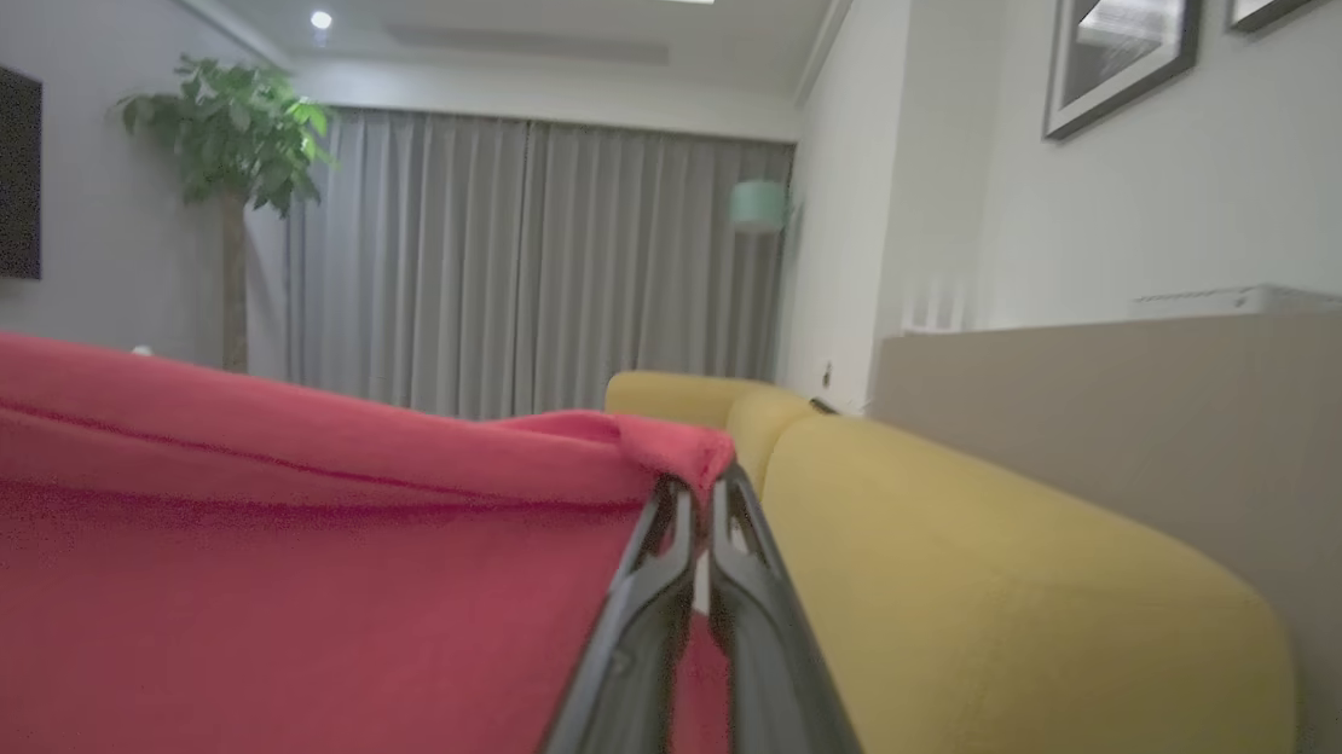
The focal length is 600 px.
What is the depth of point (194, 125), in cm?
247.5
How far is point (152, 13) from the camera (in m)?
2.431
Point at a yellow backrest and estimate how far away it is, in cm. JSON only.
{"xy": [1059, 655], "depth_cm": 44.1}
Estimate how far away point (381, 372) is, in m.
3.545
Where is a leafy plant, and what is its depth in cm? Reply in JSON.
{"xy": [242, 133], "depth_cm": 252.9}
